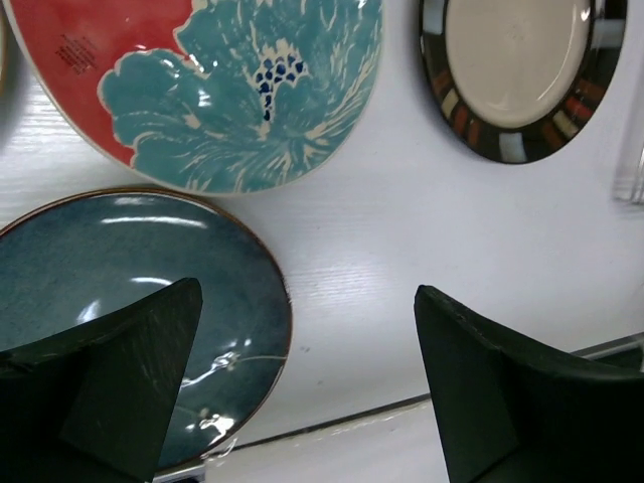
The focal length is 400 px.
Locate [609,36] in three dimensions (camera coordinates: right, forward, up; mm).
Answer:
(260, 354, 189)

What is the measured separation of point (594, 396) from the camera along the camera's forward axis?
0.051 metres

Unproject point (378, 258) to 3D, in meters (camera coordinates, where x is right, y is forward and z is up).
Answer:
(0.050, 0.347, -0.011)

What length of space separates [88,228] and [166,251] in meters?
0.049

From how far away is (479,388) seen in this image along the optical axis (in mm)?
87

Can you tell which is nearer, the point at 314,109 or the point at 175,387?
the point at 175,387

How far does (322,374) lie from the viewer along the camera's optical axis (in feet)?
1.174

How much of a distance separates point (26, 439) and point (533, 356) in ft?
0.305

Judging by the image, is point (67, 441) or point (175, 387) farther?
point (175, 387)

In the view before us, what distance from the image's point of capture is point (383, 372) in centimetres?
38.6

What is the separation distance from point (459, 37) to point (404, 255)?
0.186 metres

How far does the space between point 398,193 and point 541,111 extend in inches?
6.22

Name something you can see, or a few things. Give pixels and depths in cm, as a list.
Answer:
- teal plate [121,292]: 26.5 cm
- striped plate [519,69]: 35.2 cm
- flower plate [221,91]: 25.4 cm

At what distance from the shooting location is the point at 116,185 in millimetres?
253

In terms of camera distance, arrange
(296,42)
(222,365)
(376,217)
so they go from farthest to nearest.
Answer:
1. (376,217)
2. (222,365)
3. (296,42)

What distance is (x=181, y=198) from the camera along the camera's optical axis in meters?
0.247

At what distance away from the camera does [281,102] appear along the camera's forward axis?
0.883ft

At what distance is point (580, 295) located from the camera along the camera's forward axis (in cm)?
47.8
